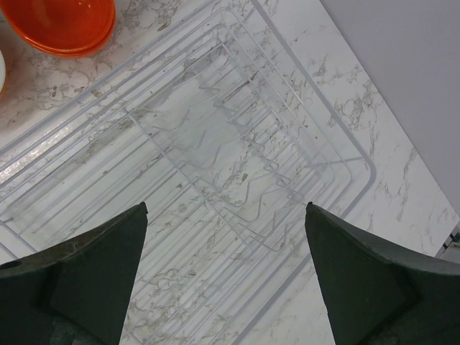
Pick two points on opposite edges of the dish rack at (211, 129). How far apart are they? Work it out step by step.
Physical size ≈ 41.8 cm
Edges: (98, 82), (266, 309)
Size in the image = sqrt((266 - 98)^2 + (309 - 82)^2) = 282 px
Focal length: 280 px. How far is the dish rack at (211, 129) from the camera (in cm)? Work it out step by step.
Distance from the camera = focal length * physical size / size in the image = 280 * 41.8 / 282 = 41.5 cm
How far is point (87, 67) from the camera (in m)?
0.370
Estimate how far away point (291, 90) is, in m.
0.471
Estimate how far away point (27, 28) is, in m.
0.300
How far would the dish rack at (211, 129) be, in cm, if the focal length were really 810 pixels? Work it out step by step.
Distance from the camera = focal length * physical size / size in the image = 810 * 41.8 / 282 = 120.1 cm
